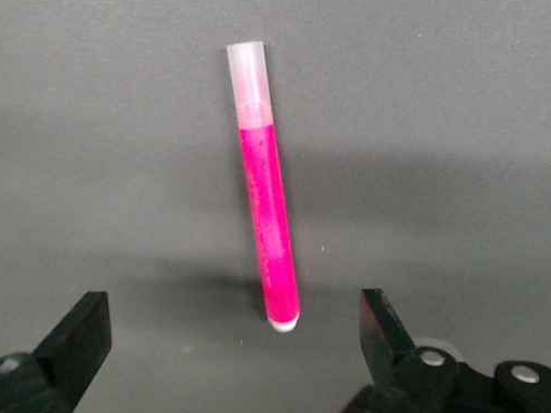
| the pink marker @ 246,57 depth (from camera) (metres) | 0.180 |
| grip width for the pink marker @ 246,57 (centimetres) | 1.5 |
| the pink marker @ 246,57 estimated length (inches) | 5.2 |
